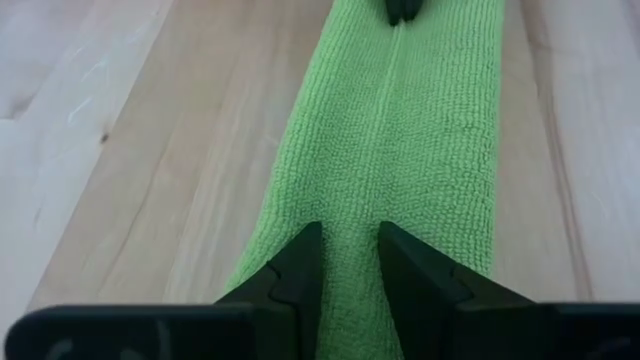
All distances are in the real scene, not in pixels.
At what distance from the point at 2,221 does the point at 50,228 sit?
0.063 ft

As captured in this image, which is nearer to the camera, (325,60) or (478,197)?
(478,197)

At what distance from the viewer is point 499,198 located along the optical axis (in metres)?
0.11

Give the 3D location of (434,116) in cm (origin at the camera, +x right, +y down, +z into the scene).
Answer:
(4.2, -2.5, 12.1)

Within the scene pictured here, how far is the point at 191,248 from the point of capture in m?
0.11

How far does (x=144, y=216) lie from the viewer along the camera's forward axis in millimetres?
116

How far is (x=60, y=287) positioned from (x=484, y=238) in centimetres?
14.1

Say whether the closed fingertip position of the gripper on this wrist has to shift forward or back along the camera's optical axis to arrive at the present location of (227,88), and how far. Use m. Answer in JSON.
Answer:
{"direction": "forward", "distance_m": 0.026}

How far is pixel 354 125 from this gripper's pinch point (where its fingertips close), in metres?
0.04

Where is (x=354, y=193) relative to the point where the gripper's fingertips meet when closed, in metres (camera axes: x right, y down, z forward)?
(0.001, -0.015, 0.004)

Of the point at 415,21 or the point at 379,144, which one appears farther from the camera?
the point at 415,21

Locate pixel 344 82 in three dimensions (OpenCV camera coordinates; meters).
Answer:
(0.009, -0.040, 0.128)

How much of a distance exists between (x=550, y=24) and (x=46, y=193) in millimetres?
218

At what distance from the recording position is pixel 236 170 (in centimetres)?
12.1

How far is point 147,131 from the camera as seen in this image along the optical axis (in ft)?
0.42

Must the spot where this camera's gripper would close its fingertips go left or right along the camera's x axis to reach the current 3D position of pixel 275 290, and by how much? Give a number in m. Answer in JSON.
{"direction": "left", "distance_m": 0.019}

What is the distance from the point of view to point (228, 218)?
114 millimetres

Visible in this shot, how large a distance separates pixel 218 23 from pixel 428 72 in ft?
0.32

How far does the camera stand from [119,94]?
0.14 metres

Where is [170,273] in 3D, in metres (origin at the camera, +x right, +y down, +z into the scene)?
(-0.051, 0.030, 0.108)

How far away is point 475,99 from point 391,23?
0.175 feet

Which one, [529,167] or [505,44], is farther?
[505,44]

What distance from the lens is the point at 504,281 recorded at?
10.2 centimetres

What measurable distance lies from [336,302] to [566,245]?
0.08 metres

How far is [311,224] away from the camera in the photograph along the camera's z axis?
0.10 metres
